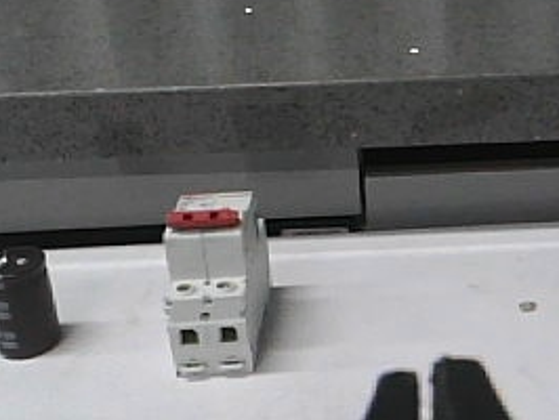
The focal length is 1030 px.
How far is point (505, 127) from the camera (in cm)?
55.5
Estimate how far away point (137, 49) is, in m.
0.617
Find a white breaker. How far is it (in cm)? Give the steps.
Pixel: (215, 248)
Endpoints: (216, 194), (216, 374)
Size in pixels = 374 - 194 = 180 px
Real size ≈ 8.2 cm
Depth = focal length × real size / size in pixels = 1030 × 8.2 / 180 = 46.9 cm
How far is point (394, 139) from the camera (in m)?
0.556
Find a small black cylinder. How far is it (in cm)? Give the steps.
Pixel: (15, 282)
Endpoints: (7, 251), (33, 355)
Size in pixels = √((33 - 7)² + (355 - 251)²) = 107 px
Real size ≈ 5.0 cm
Depth = focal length × real size / size in pixels = 1030 × 5.0 / 107 = 48.1 cm
